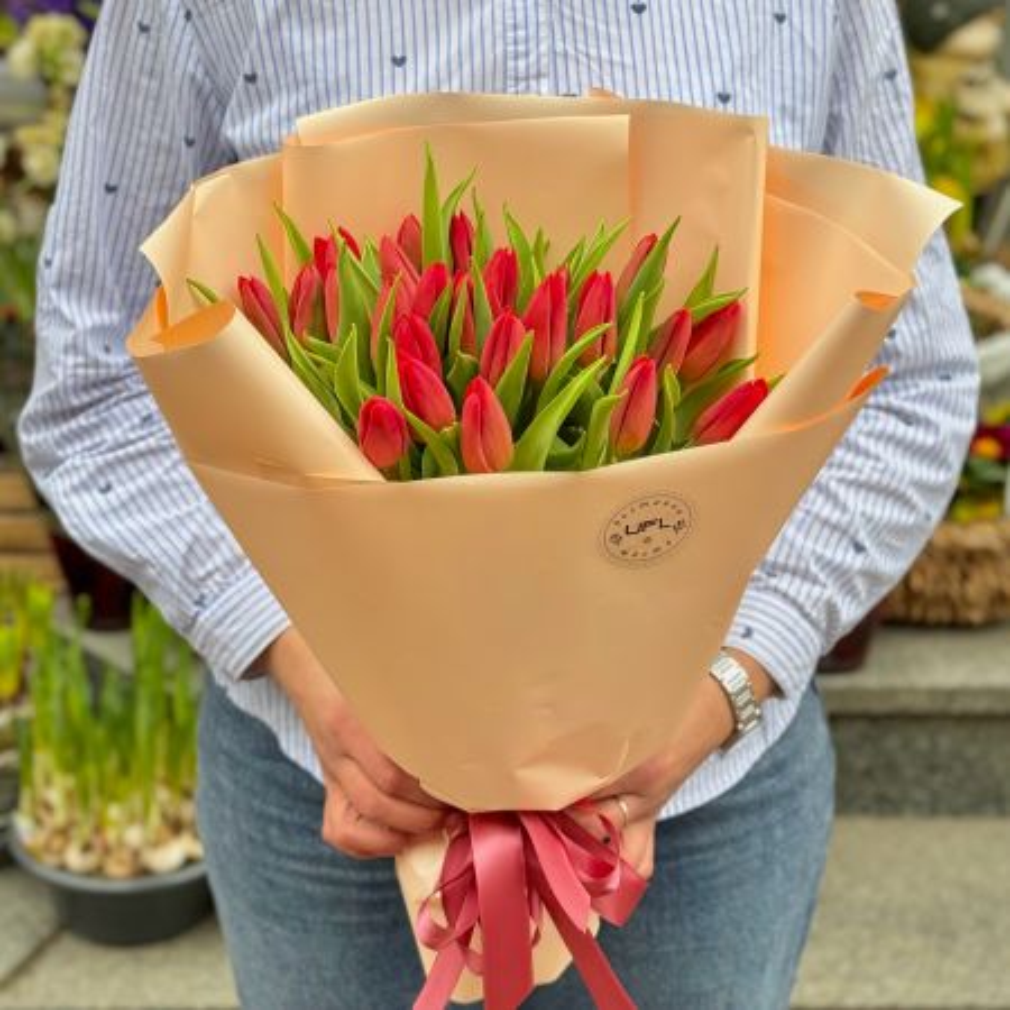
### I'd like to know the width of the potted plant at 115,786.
About 0.18 m.

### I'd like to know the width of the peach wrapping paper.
About 0.35 m.

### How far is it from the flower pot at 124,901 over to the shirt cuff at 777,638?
That's roughly 1.40 m.

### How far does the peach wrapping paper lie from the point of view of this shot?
Somewhere near 1.20 m.

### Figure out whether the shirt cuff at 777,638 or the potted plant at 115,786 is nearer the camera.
The shirt cuff is closest.

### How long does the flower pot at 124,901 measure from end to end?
Best guess, 0.21 m.

